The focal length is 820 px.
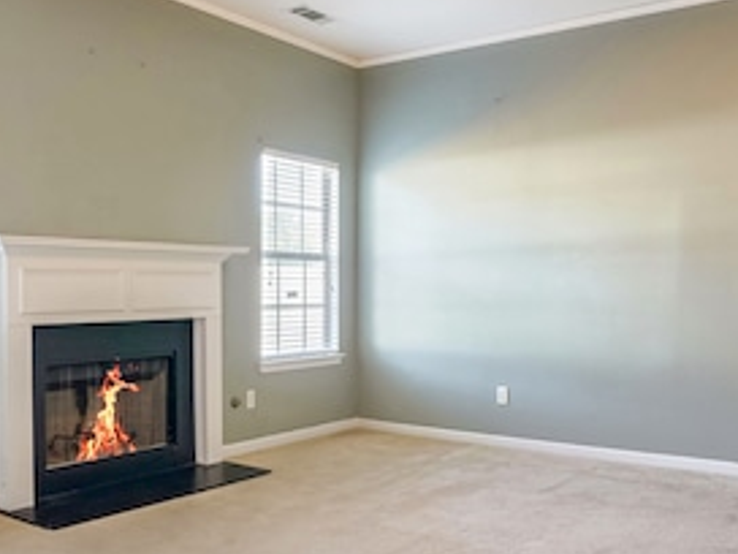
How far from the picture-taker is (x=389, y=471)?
5.00 m

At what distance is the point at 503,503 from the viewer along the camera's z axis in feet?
14.2

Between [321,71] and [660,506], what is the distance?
3.82 meters

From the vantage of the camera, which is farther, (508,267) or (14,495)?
(508,267)

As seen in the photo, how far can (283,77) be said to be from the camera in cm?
583

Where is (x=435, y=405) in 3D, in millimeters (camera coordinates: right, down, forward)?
(487, 967, 6143)

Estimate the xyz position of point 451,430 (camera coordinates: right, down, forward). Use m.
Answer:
(0.60, 1.13, 6.06)

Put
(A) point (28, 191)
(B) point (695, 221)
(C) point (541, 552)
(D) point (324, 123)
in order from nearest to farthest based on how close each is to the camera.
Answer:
(C) point (541, 552) < (A) point (28, 191) < (B) point (695, 221) < (D) point (324, 123)

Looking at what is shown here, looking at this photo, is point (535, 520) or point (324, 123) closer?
point (535, 520)

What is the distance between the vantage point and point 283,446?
566 centimetres

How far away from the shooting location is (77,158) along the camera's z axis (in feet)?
14.5

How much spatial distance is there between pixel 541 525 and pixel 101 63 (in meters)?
3.38

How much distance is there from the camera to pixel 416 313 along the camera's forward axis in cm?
623

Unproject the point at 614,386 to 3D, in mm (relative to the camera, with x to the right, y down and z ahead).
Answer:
(1589, 718, 5394)

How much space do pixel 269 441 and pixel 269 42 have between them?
2779 millimetres

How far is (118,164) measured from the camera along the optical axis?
4636 mm

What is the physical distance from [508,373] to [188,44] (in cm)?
308

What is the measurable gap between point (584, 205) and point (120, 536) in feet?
11.8

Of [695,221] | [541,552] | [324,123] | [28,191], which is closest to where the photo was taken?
[541,552]

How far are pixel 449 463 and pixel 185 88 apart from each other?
9.47 feet

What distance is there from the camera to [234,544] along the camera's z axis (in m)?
3.56

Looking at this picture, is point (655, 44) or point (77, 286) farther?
point (655, 44)

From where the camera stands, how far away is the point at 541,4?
523cm
